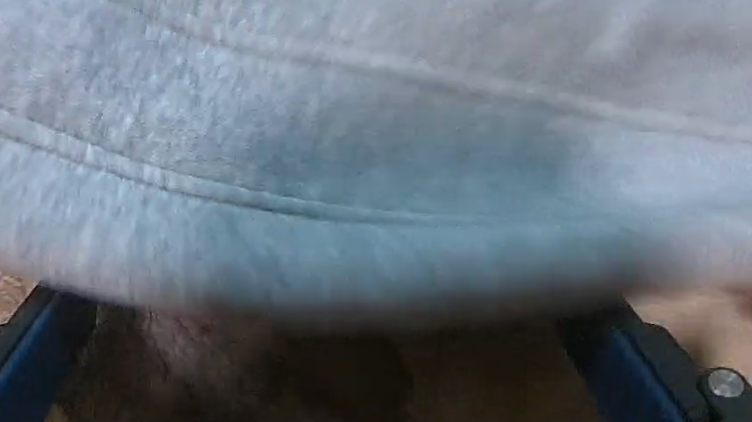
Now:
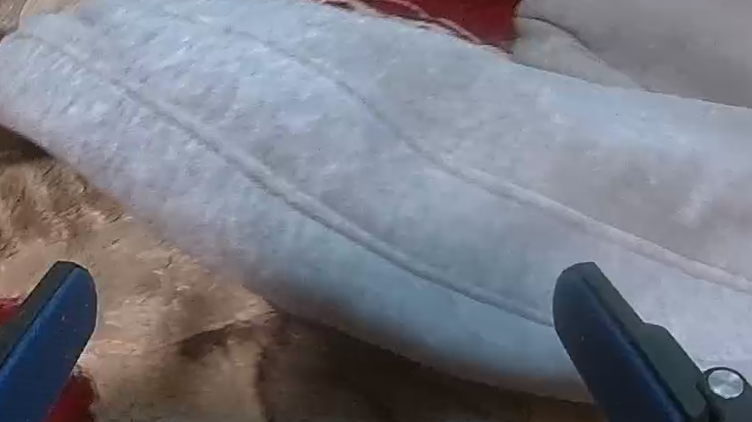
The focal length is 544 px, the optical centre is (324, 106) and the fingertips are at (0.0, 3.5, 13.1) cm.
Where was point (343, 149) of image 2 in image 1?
[56, 46]
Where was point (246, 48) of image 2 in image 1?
out of view
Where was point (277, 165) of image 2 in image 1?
out of view
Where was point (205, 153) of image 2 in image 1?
out of view
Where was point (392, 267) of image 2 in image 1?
[136, 188]
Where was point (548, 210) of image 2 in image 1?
[386, 71]
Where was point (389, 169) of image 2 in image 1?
[131, 60]
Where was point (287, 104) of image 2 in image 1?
out of view
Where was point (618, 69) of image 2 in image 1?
out of view
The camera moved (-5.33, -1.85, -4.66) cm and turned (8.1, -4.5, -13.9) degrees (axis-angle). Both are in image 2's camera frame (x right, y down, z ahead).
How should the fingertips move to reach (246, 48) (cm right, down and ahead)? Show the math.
In image 1: out of view, so can't triangulate
Estimated depth ≈ 16.7 cm
Right of the camera = (x − centre x) × depth / focal length = (246 − 324) × 16.7 / 544 = -2.4 cm
Down from the camera = (y − centre y) × depth / focal length = (48 − 106) × 16.7 / 544 = -1.8 cm
Offset = (right, down, depth) − fingertips = (-2.4, -1.8, 16.7) − (0.0, 3.5, 13.1) = (-2.4, -5.3, 3.6) cm
Would the fingertips close on that exact spot? no
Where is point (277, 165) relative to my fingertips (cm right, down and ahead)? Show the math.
In image 1: out of view, so can't triangulate
Estimated depth ≈ 15.1 cm
Right of the camera = (x − centre x) × depth / focal length = (277 − 324) × 15.1 / 544 = -1.3 cm
Down from the camera = (y − centre y) × depth / focal length = (165 − 106) × 15.1 / 544 = 1.6 cm
Offset = (right, down, depth) − fingertips = (-1.3, 1.6, 15.1) − (0.0, 3.5, 13.1) = (-1.3, -1.9, 2.0) cm
Would the fingertips close on that exact spot? no
